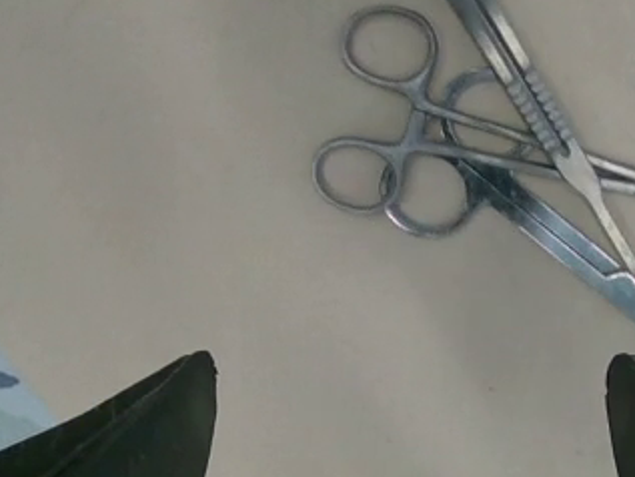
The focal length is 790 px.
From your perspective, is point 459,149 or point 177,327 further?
point 177,327

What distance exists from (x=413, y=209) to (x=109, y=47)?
0.316 ft

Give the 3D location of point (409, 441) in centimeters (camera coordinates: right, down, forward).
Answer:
(3.0, 6.6, 25.3)

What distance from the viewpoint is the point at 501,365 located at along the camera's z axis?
23.9 cm

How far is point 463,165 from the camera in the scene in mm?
222

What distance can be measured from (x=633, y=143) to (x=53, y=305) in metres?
0.18

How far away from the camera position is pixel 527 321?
0.23 m

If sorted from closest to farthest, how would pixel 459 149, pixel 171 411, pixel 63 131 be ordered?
pixel 171 411 < pixel 459 149 < pixel 63 131

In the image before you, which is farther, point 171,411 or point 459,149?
point 459,149

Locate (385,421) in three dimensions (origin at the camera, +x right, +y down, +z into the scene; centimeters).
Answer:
(2.2, 5.9, 25.2)

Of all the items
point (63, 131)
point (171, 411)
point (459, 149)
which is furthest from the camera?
point (63, 131)

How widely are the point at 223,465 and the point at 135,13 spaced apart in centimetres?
14.5

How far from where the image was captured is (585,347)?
0.761ft

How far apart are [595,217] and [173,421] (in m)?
0.14

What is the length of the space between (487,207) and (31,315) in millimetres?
148

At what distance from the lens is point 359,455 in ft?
0.84

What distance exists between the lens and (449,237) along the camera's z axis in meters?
0.23

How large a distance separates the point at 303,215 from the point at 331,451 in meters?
0.08

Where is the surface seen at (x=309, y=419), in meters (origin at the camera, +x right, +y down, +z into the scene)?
(-0.002, 0.059, 0.256)

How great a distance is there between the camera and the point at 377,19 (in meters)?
0.21

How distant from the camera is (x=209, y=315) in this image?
0.25m

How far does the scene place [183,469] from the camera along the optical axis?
0.13 meters

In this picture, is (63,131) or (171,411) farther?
(63,131)
